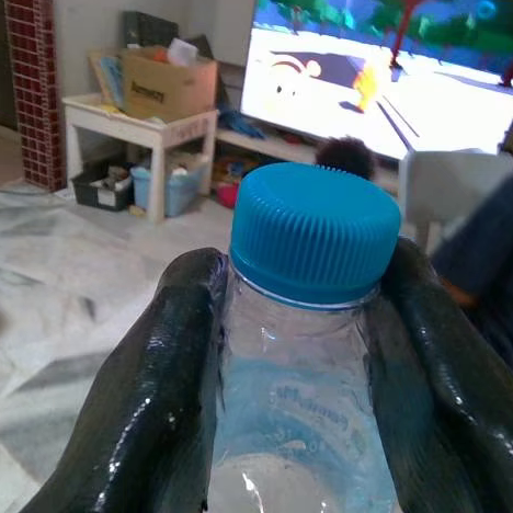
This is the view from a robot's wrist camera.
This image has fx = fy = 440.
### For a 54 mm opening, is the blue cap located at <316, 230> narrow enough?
Yes

